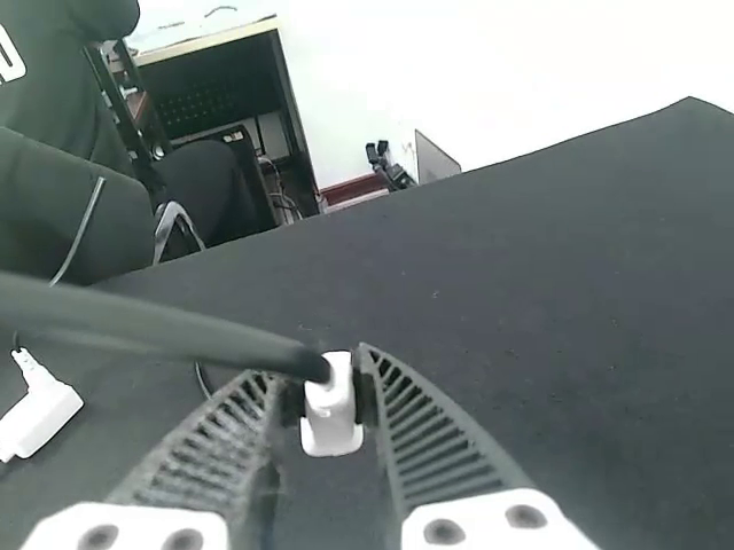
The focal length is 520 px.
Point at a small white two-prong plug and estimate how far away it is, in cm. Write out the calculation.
Location: (330, 427)
Opposite edges: (332, 352), (332, 456)
Apparent size = 456 - 352 = 104 px
Actual size ≈ 2.5 cm
Distance = focal length · actual size / apparent size = 520 · 2.5 / 104 = 12.5 cm
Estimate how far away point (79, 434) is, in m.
0.34
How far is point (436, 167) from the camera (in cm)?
127.6
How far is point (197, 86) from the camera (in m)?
1.54
